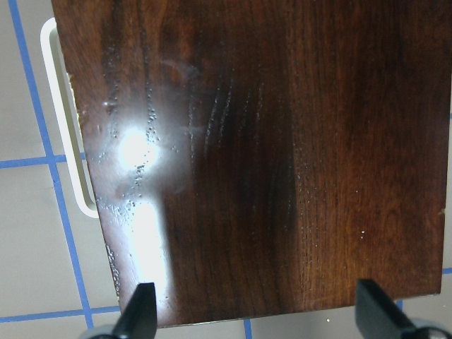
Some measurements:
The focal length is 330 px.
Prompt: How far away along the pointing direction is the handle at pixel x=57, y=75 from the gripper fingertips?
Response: Around 4.6 inches

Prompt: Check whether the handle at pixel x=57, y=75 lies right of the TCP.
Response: No

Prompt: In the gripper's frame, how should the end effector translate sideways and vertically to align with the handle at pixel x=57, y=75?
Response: 5.9 inches left, 4.8 inches up

